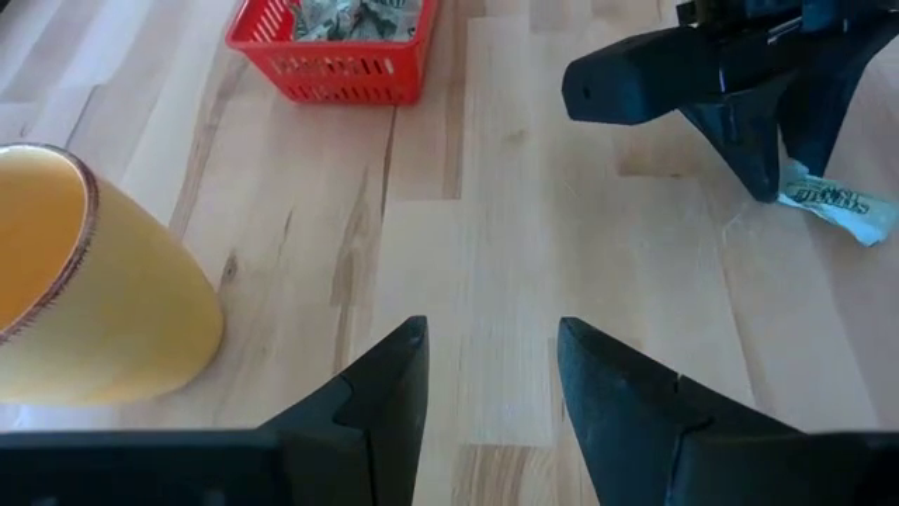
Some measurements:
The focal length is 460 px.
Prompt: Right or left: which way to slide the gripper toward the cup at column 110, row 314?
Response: Left

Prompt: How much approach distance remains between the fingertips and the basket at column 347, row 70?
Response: ~18.5 centimetres

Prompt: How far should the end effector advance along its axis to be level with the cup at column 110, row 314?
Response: ~4.0 centimetres

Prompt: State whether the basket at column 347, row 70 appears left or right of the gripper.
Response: Left

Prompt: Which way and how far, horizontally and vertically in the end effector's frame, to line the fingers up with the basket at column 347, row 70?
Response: 7.2 centimetres to the left / 6.7 centimetres up

